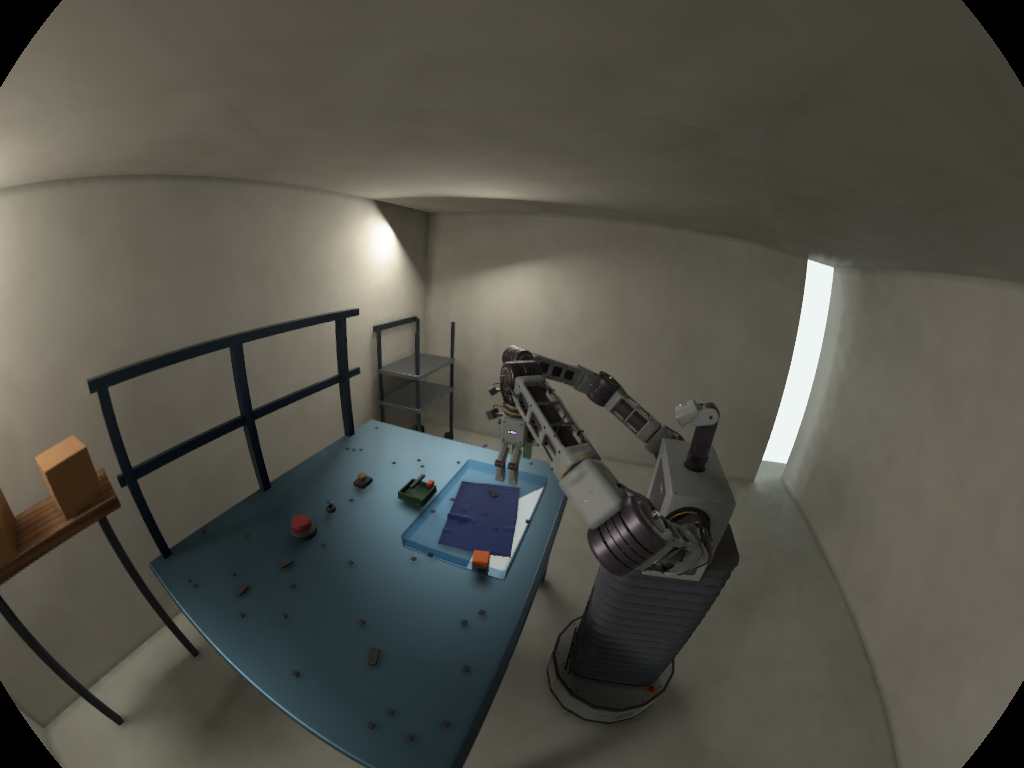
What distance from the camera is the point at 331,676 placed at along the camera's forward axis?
63.1 cm

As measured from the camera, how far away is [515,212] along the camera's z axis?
308.7 centimetres

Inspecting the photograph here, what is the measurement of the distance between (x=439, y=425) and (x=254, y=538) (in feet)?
9.86

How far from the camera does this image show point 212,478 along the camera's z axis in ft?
4.97

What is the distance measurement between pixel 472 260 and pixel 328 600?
3.13 meters

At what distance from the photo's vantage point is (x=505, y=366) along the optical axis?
0.75 m

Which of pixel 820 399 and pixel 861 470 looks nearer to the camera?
pixel 861 470

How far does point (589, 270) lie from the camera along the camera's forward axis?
3.05 meters

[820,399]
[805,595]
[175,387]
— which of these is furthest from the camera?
[820,399]

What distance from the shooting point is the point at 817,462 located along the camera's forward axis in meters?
2.45

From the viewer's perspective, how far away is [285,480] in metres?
1.42

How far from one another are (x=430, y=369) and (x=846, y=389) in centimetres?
376.7

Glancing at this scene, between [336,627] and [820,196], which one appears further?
[820,196]

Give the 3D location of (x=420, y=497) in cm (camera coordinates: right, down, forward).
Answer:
(-39.5, 49.0, 145.4)

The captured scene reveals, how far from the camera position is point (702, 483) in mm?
832

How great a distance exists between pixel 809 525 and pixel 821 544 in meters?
0.31

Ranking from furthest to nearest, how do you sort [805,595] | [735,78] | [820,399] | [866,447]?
[820,399]
[866,447]
[805,595]
[735,78]

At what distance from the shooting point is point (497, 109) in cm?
92.1

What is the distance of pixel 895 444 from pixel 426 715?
9.883ft

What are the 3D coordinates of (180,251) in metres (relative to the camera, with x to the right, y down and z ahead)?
(-1.653, -0.661, 1.140)

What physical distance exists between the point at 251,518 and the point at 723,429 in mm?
3695

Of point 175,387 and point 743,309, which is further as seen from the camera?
point 743,309

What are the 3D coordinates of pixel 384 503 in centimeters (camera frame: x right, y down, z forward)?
(-54.3, 50.9, 139.4)
